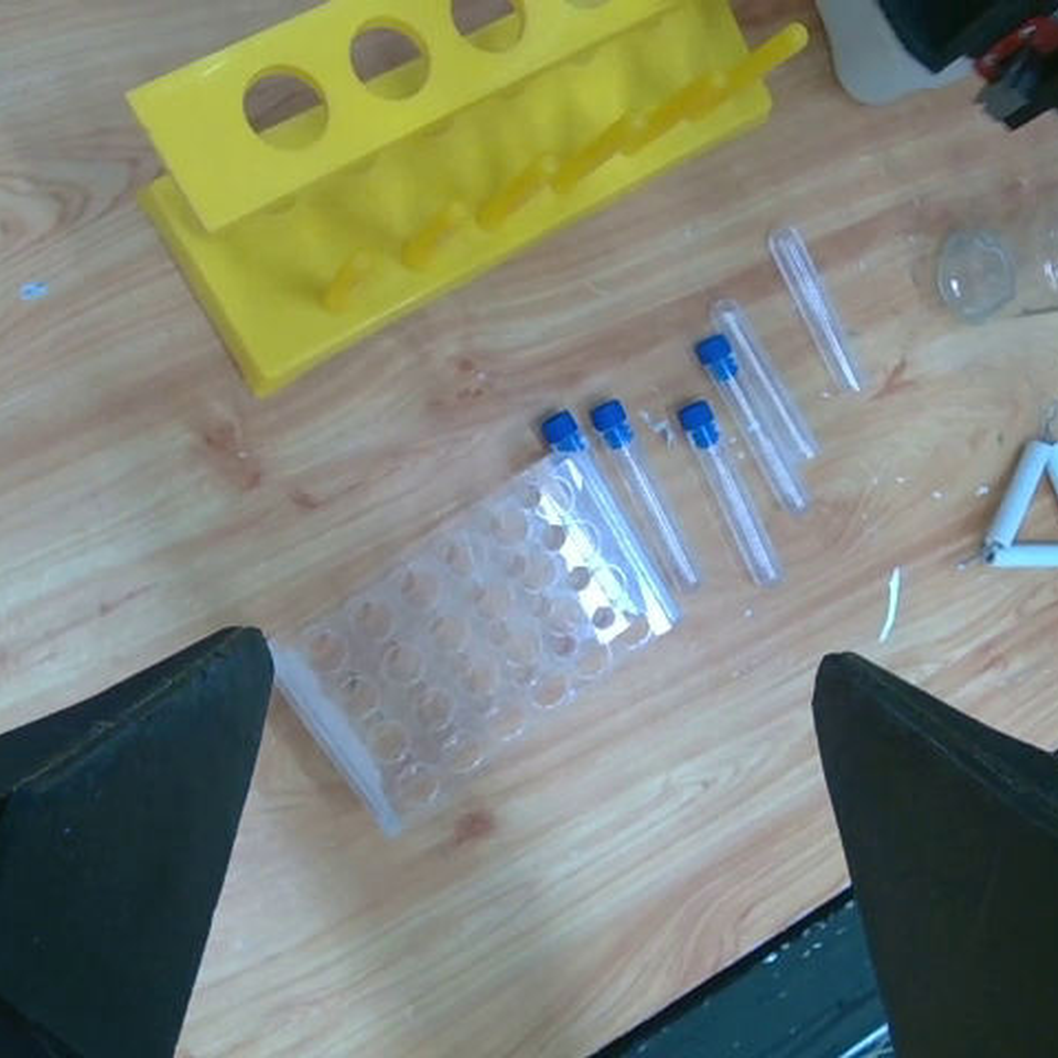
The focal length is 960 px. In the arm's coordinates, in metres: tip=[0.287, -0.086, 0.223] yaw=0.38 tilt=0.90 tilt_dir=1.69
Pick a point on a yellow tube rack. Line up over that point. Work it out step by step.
Yellow tube rack: pixel (333, 214)
Spot straight below the gripper: (367, 580)
Error right in the image ≈ -0.015 m
Error up in the image ≈ 0.127 m
Image right, in the arm's axes = (cos(yaw), sin(yaw)) = (cos(0.38), sin(0.38)) = (0.929, 0.371)
Image up, in the arm's axes = (-sin(yaw), cos(yaw)) = (-0.371, 0.929)
Move = error right × image right + error up × image up = -0.015 × (0.929, 0.371) + 0.127 × (-0.371, 0.929) = (-0.061, 0.112) m
Target = tip + move = (0.287, -0.086) + (-0.061, 0.112) = (0.226, 0.026) m
Distance to move = √((-0.061)² + 0.112²) = 0.128 m
Lined up before moving (within 0.02 m)? 0.128 ≥ 0.02, so no
